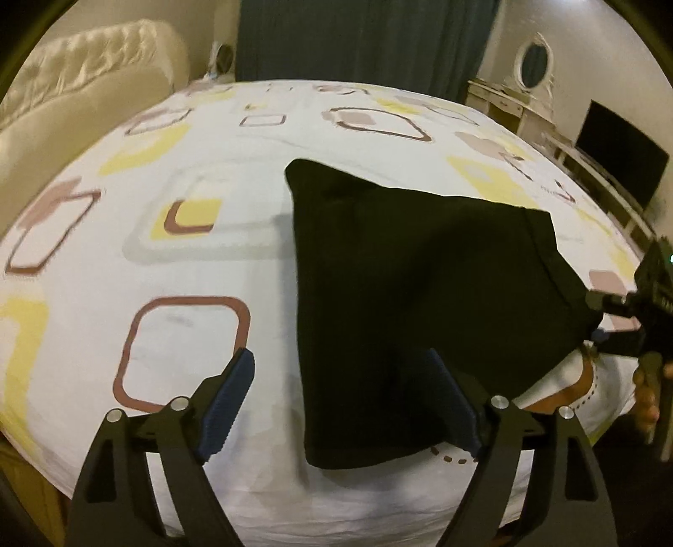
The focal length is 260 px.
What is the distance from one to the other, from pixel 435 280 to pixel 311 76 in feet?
9.576

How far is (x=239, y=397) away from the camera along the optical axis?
91 millimetres

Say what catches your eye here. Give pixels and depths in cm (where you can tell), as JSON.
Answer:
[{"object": "white patterned bedsheet", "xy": [185, 337], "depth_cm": 15.7}, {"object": "oval mirror", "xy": [532, 59]}, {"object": "dark curtain", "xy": [361, 38]}, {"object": "black screen", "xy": [618, 163]}, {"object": "black pants", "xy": [412, 285], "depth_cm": 14.9}]

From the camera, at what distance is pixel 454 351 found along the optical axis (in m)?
0.133

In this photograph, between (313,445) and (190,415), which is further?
(313,445)

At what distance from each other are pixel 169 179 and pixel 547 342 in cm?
48.0

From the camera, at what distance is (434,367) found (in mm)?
95

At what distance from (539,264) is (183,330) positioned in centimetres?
31.0

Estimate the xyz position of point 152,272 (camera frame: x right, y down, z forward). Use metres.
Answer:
(-0.170, -0.009, 0.189)

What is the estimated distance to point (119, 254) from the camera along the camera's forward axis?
0.198 meters

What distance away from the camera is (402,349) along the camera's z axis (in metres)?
0.125

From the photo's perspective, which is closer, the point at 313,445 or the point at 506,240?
the point at 313,445

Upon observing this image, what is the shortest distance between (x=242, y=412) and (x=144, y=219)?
25.4 centimetres

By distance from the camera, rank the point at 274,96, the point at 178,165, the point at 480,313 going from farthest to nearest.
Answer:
the point at 274,96 > the point at 178,165 > the point at 480,313

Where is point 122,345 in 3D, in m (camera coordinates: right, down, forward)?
(-0.167, 0.049, 0.141)

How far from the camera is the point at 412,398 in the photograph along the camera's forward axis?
11.1 cm

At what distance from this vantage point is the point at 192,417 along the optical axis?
0.064m

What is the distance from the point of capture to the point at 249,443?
119mm
